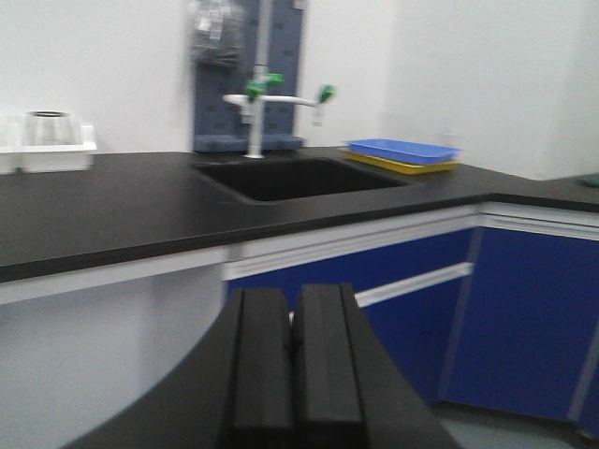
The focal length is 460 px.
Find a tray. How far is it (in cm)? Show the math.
Pixel: (362, 147)
Opposite edges: (349, 145), (454, 158)
Span in the image = √((454 − 349)² + (158 − 145)²) = 106 px
Actual span ≈ 33.4 cm
Depth = focal length × actual span / span in the image = 460 × 33.4 / 106 = 144.9 cm
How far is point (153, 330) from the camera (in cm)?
109.9
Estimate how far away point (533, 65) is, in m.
1.40
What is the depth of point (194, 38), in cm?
135.1
